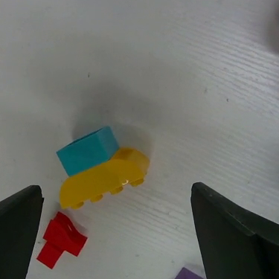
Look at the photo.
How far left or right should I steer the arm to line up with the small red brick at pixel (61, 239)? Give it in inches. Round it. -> The lateral shift required before the jaws line up with the small red brick at pixel (61, 239) is 2 in to the left.
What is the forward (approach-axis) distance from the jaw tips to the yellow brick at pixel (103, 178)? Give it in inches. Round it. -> Looking down the gripper's axis, the fingertips are behind the yellow brick at pixel (103, 178) by 1 in.
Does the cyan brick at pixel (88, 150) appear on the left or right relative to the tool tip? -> With the gripper as reference, the cyan brick at pixel (88, 150) sits to the left.
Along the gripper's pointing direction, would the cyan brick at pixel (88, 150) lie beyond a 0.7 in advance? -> Yep
